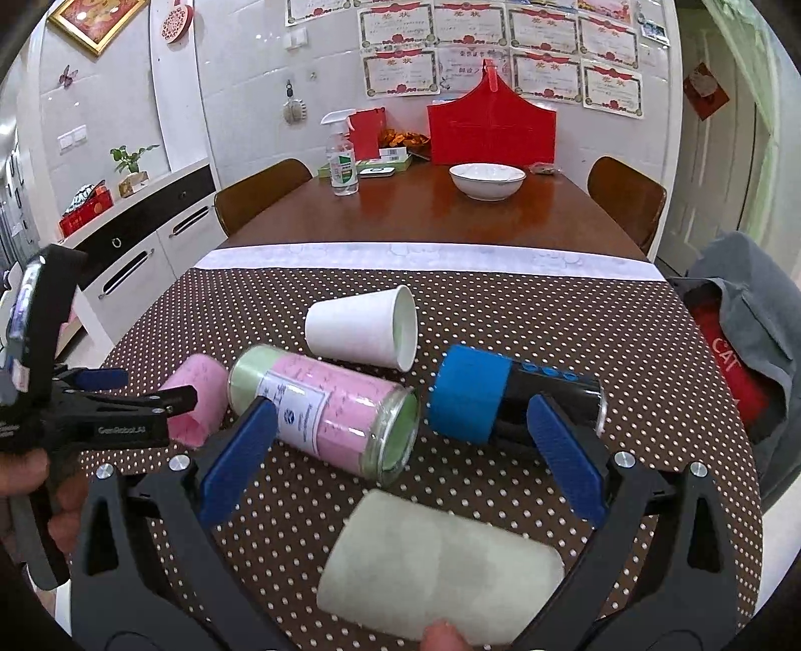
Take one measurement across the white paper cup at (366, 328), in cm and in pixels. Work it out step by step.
True span ≈ 10.1 cm
Endpoints: (305, 328), (417, 328)
Span in the image = 417 - 305 = 112 px
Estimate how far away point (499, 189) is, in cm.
56.8
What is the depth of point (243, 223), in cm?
74.0
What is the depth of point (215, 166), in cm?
122.8
